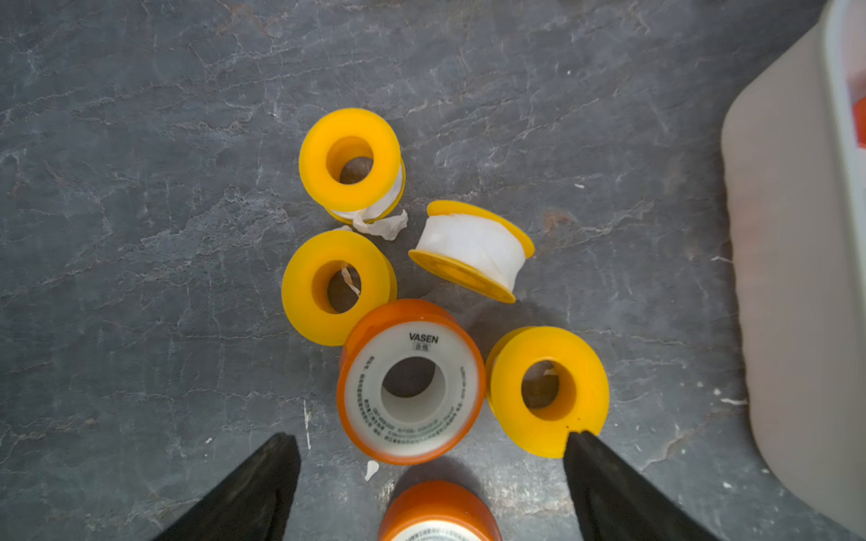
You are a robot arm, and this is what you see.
Vertically, in the gripper's view, how far is the orange spool at (437, 511) from the jaws' center line?
A) 7.5cm up
B) 7.5cm down
Answer: B
Determine whether the gripper is lined up with the yellow spool at (332, 250) to a tolerance of 3.5cm.
A) Yes
B) No
Answer: B
Robot self-check: advance 4cm in gripper direction; still short of the yellow spool at (332, 250)?
A) Yes
B) No
Answer: A
Lateral shift needed to align the end effector with the orange spool at (437, 511)?
Answer: 0.4cm right
How should I move — left/right, up/down — so the gripper aims at the white storage box at (789, 139)?
A) 16.6cm left, 7.7cm down
B) 16.6cm right, 7.7cm up
C) 16.6cm right, 7.7cm down
D) 16.6cm left, 7.7cm up
Answer: B
Forward distance along the tool axis, fingertips to the white storage box at (789, 139)?
A) 15.4cm
B) 8.8cm
C) 46.4cm
D) 26.7cm
Answer: B
What forward distance along the gripper's pointing direction separates the fingertips from the orange spool at (437, 511)?
A) 2.0cm
B) 3.9cm
Answer: A
